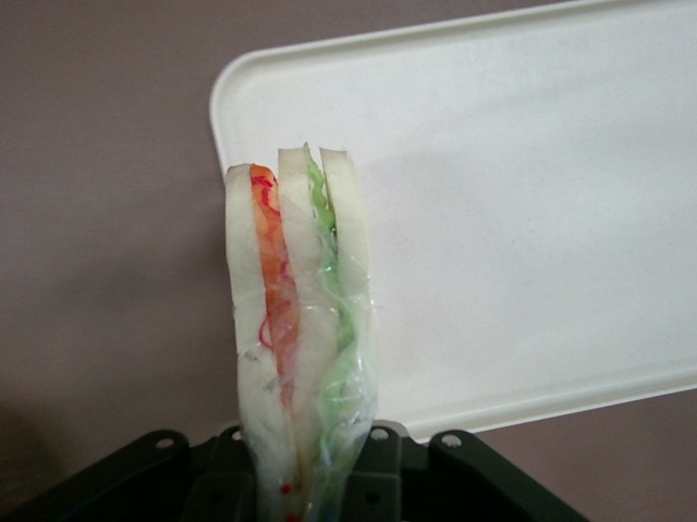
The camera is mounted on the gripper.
straight-line distance the sandwich at (301, 336) to the brown table at (110, 219): 19.7 cm.
the sandwich at (301, 336) distance to camera: 12.8 cm.
depth to pixel (100, 333): 27.7 cm.
farther target (pixel (122, 362), pixel (451, 436)): Pixel (122, 362).
camera depth of the brown table at (110, 219): 26.2 cm.
distance from camera to pixel (210, 409): 29.4 cm.
